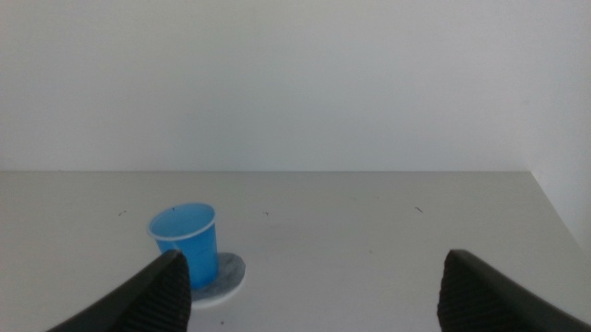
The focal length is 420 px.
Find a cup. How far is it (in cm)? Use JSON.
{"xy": [181, 229], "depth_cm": 43.7}
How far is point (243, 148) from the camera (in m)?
0.69
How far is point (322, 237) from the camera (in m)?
0.53
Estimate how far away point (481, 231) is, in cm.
51.9
